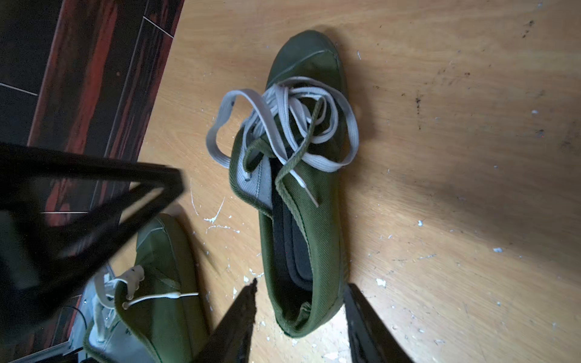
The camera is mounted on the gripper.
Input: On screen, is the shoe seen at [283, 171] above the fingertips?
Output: Yes.
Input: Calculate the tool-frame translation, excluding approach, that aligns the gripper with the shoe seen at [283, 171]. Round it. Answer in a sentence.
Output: In gripper coordinates, pointing the fingers straight at the shoe seen at [283, 171] calls for a shift of 1 centimeter to the left and 4 centimeters up.
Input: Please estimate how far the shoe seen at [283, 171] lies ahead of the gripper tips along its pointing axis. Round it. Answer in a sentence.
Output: The approach-axis offset between the TCP and the shoe seen at [283, 171] is 5 centimeters.
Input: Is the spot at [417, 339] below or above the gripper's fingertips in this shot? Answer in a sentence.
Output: In the shot, the spot at [417, 339] is below the gripper's fingertips.
